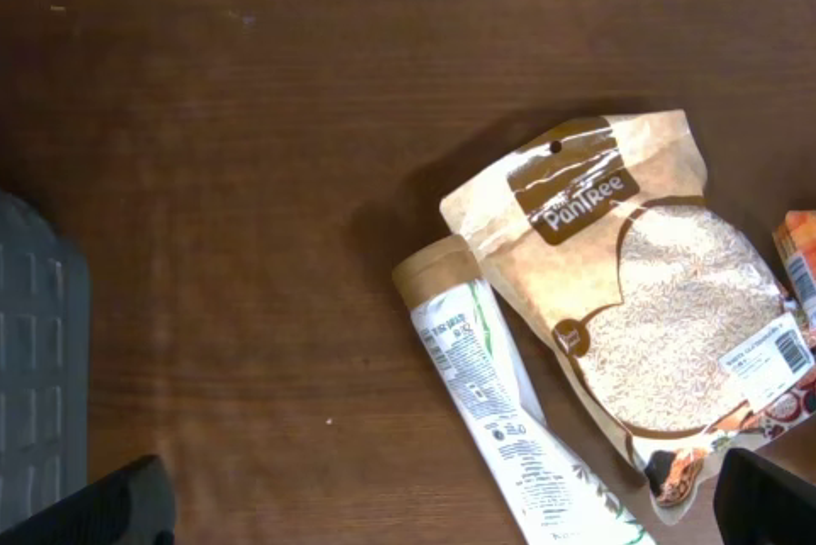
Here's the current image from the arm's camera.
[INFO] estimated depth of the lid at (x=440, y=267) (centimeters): 30
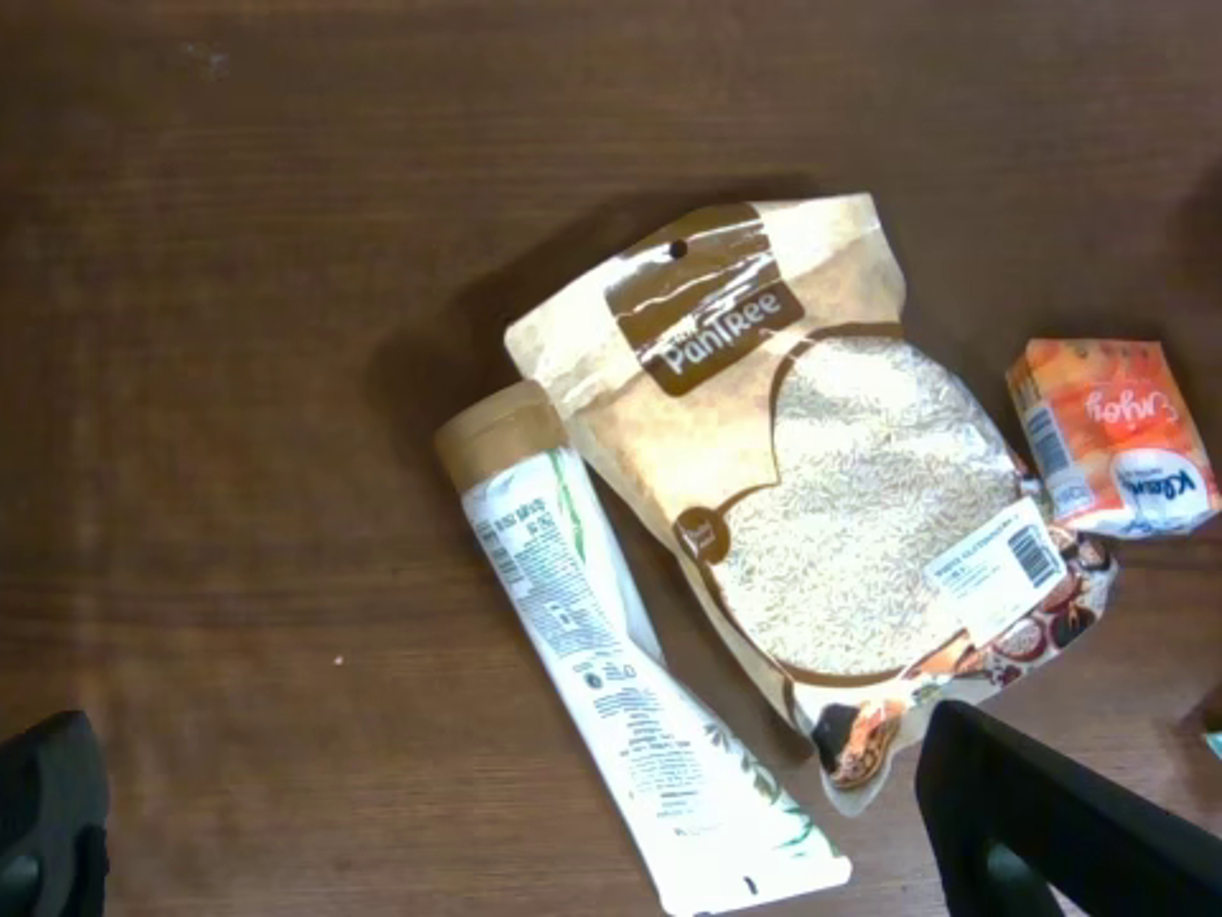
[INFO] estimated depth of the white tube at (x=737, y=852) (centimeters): 30
